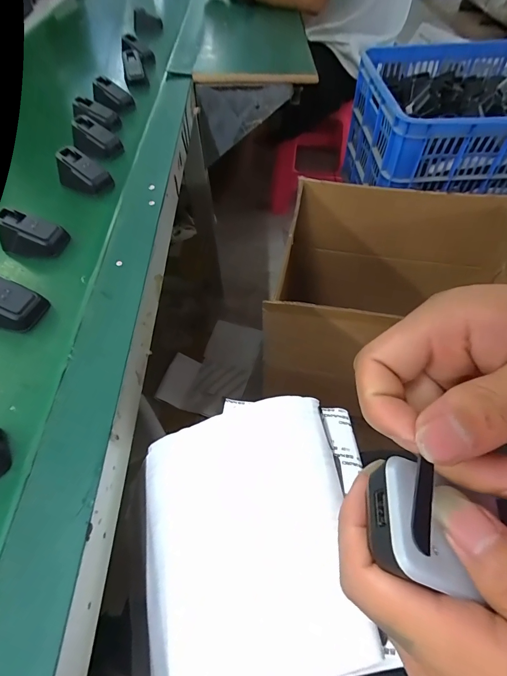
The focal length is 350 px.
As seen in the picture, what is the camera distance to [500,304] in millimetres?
133

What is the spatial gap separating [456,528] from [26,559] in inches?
9.94

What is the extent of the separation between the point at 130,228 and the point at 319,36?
1.22 m

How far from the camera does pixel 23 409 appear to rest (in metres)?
0.29

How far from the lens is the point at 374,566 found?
0.423 feet

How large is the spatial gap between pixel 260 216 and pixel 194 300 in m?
0.73

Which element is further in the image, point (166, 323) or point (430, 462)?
point (166, 323)

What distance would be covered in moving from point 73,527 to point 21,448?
81 mm

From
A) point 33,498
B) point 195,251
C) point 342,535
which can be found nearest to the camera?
point 342,535

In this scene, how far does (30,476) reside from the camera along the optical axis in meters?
0.26

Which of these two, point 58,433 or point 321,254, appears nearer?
point 58,433

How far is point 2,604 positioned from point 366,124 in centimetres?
101.4

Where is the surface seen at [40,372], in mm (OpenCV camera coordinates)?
(-189, 30, 314)

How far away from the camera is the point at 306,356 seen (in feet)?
2.23

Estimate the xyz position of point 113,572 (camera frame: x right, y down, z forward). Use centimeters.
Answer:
(-23.2, 38.9, 58.6)

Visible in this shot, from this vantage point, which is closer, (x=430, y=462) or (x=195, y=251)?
(x=430, y=462)

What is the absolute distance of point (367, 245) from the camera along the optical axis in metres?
0.84

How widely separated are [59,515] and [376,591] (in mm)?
216

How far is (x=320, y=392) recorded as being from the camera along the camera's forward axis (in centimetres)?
69.7

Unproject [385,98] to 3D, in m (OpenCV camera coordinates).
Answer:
(0.263, -0.477, 0.706)

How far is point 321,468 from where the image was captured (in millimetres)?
261

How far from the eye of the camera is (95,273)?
15.05 inches

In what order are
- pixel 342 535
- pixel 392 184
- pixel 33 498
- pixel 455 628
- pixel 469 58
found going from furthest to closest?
pixel 469 58 > pixel 392 184 > pixel 33 498 > pixel 342 535 > pixel 455 628
